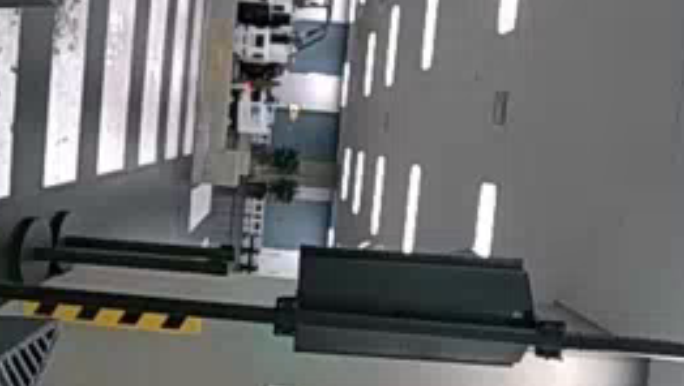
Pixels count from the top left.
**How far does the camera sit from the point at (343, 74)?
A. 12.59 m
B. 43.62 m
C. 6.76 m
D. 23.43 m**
A.

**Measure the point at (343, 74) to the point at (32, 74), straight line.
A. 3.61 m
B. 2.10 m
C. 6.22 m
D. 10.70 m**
D.

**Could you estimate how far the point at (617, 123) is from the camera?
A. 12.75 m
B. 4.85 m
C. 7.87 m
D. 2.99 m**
D.

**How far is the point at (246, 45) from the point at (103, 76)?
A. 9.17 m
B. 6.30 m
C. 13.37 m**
B.

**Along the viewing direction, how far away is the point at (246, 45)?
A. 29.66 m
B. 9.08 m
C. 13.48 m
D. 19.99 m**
B.

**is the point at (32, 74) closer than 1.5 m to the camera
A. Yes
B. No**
B.

